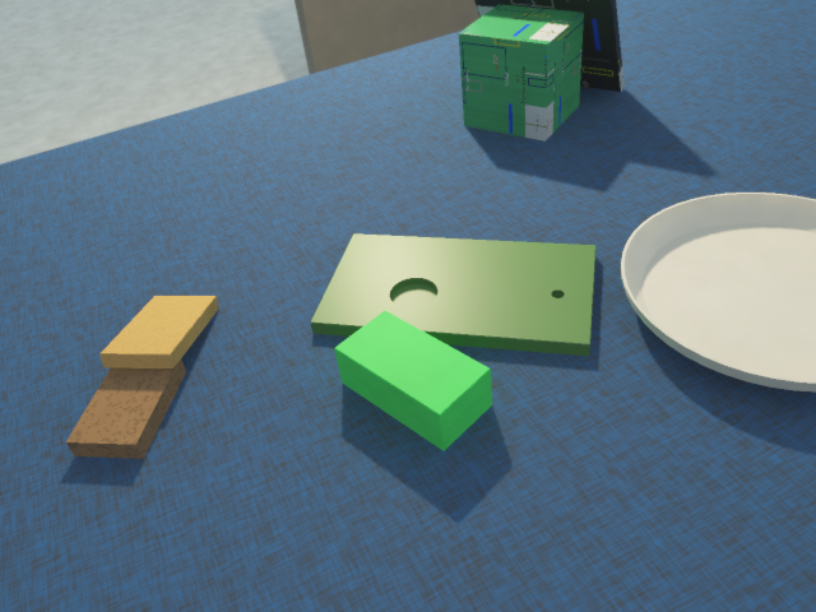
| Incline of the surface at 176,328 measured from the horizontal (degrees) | 12 |
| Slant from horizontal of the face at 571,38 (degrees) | 90 |
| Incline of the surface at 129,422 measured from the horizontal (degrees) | 0 |
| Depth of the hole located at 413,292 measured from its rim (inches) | 0.2 |
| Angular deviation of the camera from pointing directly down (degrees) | 50 |
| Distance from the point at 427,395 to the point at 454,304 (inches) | 4.1 |
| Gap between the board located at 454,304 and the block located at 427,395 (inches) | 0.2 |
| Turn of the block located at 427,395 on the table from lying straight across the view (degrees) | 43 |
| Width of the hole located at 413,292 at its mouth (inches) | 1.3 |
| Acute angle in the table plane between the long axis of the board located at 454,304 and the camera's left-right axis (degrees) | 13 |
